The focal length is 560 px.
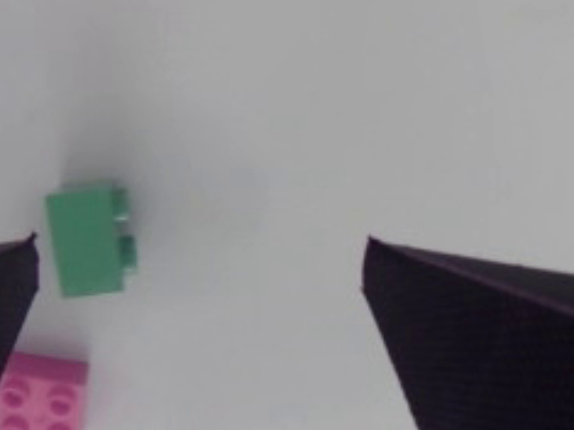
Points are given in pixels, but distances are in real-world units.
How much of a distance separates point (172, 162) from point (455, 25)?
124mm

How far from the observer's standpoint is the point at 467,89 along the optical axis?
21.4 centimetres

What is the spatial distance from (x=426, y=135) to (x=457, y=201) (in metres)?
0.031

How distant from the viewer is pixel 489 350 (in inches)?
2.82

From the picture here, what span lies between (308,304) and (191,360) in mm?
48

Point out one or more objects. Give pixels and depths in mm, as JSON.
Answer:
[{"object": "pink brick", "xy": [42, 404], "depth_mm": 170}, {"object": "green brick", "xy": [89, 238], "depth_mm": 154}]

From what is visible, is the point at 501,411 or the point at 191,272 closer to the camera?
the point at 501,411

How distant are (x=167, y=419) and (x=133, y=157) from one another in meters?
0.102

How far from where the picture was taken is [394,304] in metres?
0.101

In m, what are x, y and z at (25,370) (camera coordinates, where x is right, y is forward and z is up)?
(-0.087, 0.172, -0.057)

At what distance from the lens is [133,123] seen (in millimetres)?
182

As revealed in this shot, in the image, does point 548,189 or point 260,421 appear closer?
point 260,421

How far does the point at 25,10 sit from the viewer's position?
166mm

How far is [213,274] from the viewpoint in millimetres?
198

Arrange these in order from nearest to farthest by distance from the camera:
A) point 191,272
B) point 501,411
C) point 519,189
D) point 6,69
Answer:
1. point 501,411
2. point 6,69
3. point 191,272
4. point 519,189

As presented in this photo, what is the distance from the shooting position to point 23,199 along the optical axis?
0.176 metres

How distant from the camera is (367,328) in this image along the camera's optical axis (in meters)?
0.219

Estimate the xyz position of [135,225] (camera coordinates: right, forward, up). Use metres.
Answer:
(-0.052, 0.188, -0.005)
